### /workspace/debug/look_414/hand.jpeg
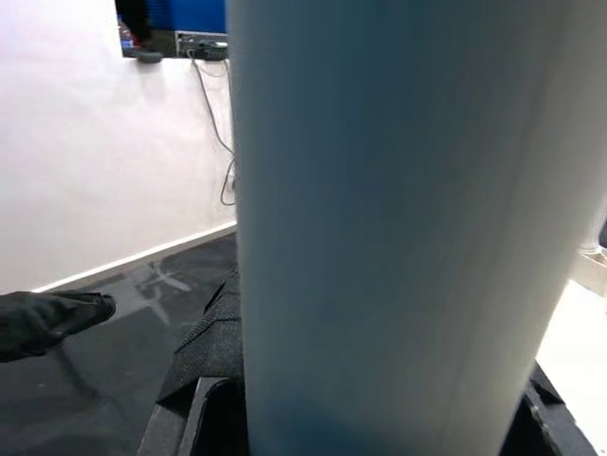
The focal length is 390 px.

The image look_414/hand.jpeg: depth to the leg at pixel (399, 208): 46 millimeters
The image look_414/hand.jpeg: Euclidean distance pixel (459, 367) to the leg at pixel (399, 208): 27 millimeters
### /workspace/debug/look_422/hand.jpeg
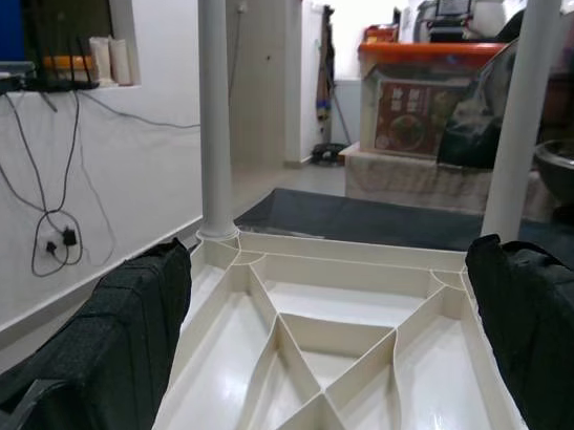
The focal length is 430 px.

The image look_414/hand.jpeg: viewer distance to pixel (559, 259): 53 millimeters
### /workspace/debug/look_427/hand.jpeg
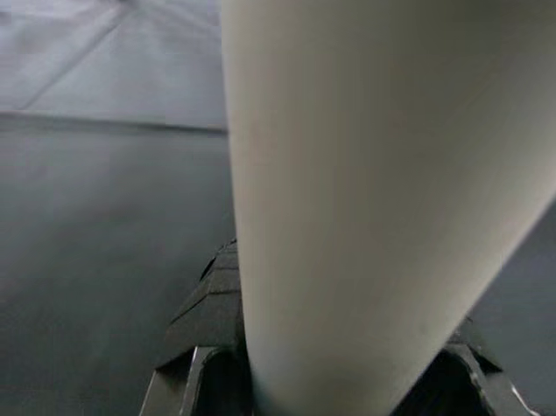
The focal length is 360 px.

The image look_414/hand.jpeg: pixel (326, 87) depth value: 45 millimeters
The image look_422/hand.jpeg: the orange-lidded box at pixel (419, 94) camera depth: 1022 millimeters
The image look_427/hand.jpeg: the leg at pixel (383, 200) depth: 55 millimeters
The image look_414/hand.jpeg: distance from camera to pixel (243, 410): 67 millimeters
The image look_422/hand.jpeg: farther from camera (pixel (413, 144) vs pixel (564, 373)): pixel (413, 144)
